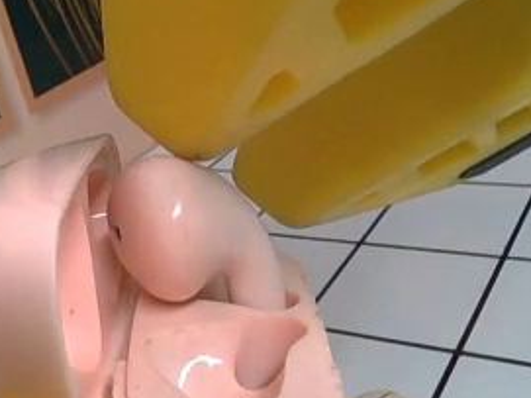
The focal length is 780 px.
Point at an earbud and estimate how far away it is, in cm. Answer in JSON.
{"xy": [187, 232], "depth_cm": 7.9}
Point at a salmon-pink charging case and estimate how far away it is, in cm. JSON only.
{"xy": [259, 379], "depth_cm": 7.4}
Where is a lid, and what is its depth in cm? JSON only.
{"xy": [24, 281], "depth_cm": 6.2}
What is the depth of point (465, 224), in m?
0.548
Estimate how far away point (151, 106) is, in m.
0.083
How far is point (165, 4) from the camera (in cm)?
7.5
